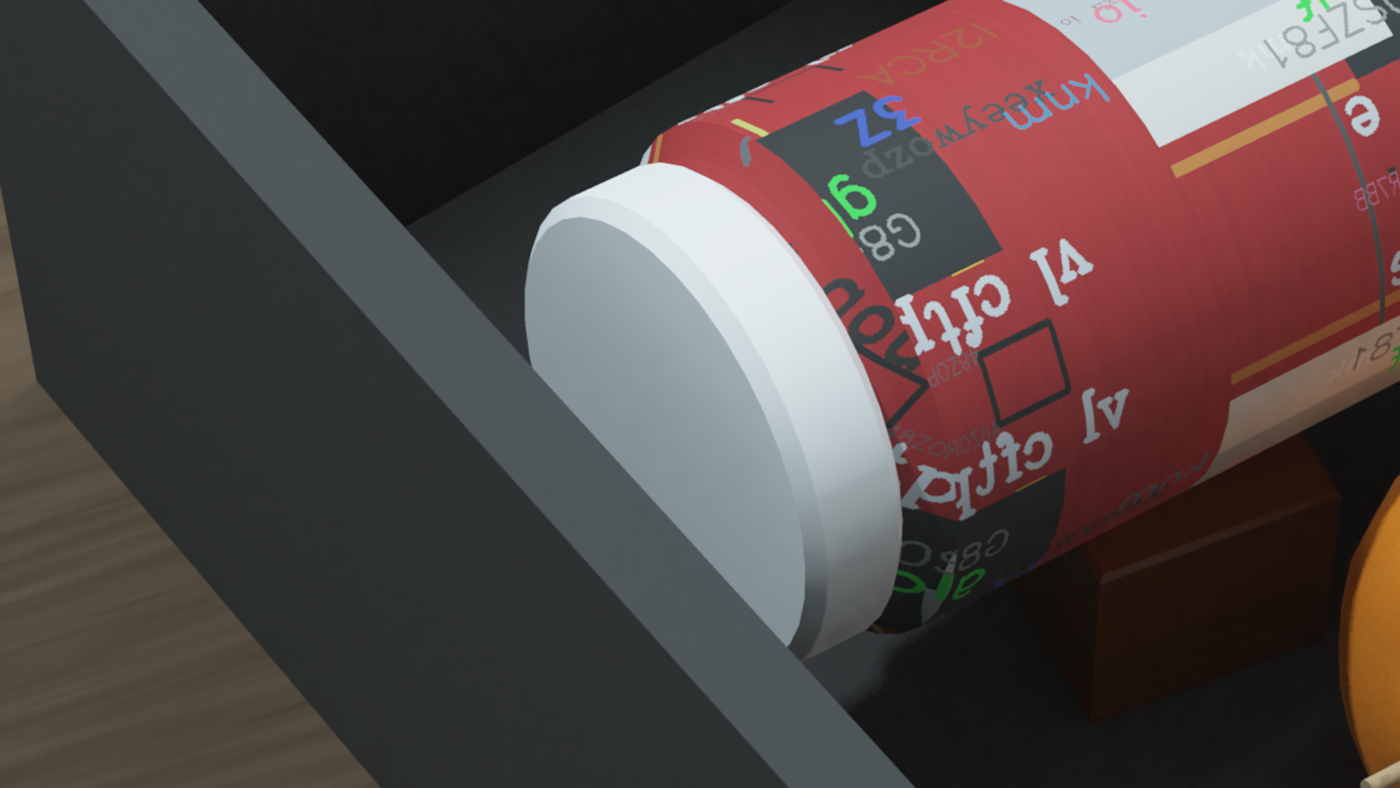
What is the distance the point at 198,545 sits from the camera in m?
0.82

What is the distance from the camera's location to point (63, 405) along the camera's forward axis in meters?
0.84

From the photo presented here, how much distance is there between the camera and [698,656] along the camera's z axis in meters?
0.67

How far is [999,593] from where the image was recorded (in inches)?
32.27

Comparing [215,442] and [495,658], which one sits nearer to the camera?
[495,658]

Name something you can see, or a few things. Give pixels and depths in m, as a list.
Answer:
- jar [983, 290]: 0.714 m

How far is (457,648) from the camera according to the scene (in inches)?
29.22

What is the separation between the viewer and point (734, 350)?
705 mm

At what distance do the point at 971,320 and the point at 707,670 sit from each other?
2.60 inches

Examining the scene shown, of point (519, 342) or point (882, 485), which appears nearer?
point (882, 485)

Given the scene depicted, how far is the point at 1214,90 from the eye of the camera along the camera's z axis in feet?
2.40

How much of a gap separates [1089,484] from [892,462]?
3.1 cm

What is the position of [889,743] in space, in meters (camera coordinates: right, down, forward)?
(0.026, 0.049, 0.805)

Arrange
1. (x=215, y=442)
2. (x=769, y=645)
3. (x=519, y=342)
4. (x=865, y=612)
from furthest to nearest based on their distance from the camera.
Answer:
(x=519, y=342), (x=215, y=442), (x=865, y=612), (x=769, y=645)

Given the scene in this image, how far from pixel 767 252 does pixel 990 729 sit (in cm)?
11.9

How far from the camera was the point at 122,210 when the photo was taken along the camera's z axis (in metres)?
0.77

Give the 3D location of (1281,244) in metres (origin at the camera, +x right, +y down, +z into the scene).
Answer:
(0.074, -0.019, 0.733)

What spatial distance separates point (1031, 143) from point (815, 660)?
116mm
